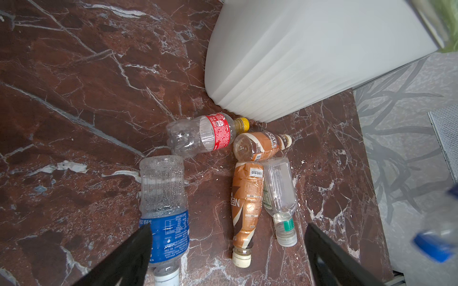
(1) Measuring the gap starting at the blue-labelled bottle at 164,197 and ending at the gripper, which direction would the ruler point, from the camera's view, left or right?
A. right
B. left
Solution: A
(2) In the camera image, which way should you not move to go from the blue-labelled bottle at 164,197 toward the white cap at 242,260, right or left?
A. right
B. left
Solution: B
